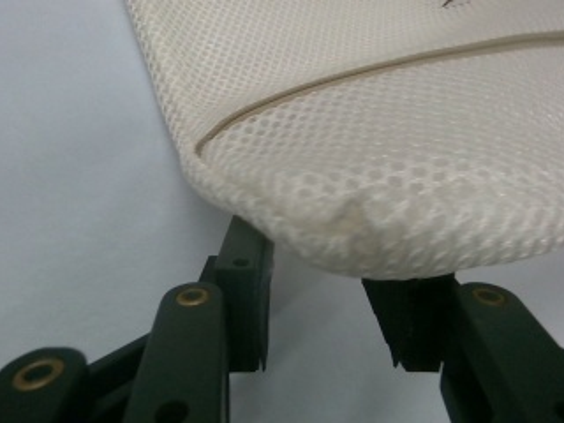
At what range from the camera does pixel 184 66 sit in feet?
0.530

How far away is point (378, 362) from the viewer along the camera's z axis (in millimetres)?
125

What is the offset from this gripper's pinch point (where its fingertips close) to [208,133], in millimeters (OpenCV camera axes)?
(-35, -35, 21)

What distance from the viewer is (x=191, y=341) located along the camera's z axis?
0.060 metres

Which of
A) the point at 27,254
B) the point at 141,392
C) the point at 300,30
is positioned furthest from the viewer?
the point at 300,30

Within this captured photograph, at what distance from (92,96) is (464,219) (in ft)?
0.469

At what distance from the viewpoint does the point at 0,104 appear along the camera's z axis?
140mm

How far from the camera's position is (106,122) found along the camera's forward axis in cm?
14.6

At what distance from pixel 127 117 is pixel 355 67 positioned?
0.335 feet

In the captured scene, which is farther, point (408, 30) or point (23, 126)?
point (408, 30)

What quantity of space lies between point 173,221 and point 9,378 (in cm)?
8.2

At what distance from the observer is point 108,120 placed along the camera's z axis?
0.147 metres

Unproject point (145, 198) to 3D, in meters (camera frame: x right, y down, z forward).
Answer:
(-0.048, -0.005, 0.136)

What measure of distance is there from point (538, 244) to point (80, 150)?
142mm

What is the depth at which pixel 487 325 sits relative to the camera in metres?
0.062

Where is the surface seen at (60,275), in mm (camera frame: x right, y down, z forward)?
(-68, 20, 117)

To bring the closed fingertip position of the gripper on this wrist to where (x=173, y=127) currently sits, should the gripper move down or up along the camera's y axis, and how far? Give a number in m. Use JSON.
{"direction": "up", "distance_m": 0.038}

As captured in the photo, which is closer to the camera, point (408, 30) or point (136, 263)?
point (136, 263)

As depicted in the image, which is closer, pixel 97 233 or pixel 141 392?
pixel 141 392

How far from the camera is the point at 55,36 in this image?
16.1cm

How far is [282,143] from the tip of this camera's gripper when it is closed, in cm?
3.1

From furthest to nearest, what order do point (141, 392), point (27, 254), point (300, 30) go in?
point (300, 30), point (27, 254), point (141, 392)

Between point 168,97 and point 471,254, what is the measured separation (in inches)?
4.86

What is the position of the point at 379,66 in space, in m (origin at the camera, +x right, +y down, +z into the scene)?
(0.046, -0.068, 0.180)

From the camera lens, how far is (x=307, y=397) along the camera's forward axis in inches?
4.56

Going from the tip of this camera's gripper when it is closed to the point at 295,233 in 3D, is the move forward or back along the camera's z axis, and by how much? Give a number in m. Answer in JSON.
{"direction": "back", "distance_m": 0.033}

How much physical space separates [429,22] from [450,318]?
0.628ft
